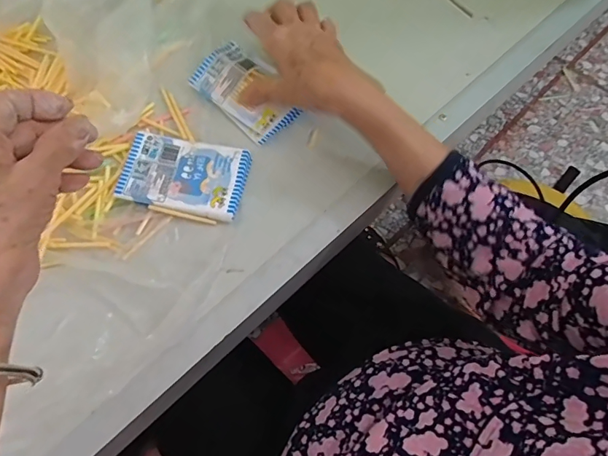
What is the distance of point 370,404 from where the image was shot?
351mm

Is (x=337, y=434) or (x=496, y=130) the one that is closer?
(x=337, y=434)

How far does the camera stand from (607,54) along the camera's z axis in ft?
3.452

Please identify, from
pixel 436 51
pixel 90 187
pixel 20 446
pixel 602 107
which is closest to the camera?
pixel 20 446

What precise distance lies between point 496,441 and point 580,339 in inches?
3.71

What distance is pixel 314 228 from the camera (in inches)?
14.97

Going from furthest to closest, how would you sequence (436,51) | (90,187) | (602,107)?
(602,107)
(436,51)
(90,187)

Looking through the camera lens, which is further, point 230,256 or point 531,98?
point 531,98

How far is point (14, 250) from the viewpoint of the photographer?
0.735ft

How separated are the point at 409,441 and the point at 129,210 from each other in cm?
28.5

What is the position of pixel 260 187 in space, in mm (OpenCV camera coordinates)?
(-39, -36, 396)

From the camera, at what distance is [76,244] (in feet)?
1.223

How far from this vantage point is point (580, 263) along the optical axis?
30.1 cm

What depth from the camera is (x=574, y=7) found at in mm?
450

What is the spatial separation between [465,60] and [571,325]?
0.906ft

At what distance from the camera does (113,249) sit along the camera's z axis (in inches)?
14.74

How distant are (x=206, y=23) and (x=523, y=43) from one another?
324mm

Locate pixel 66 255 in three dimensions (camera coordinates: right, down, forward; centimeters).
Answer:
(-19.8, 2.3, 36.7)

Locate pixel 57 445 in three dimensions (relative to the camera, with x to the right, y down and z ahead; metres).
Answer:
(-0.180, 0.159, 0.322)

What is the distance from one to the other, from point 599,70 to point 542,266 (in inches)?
38.27

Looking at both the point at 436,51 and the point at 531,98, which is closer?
the point at 436,51

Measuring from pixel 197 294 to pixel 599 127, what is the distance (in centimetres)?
101.2

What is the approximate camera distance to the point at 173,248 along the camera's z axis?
0.377m
